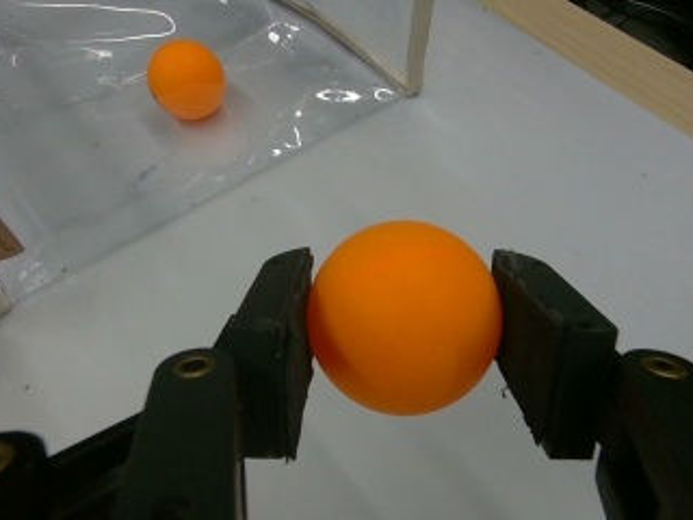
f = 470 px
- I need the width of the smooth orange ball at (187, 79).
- 1.5 in
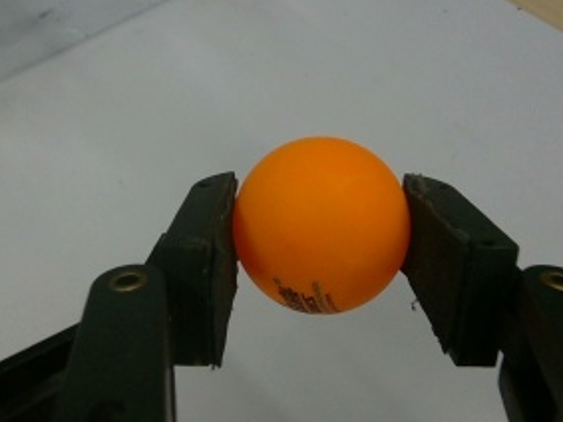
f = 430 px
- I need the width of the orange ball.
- 1.3 in
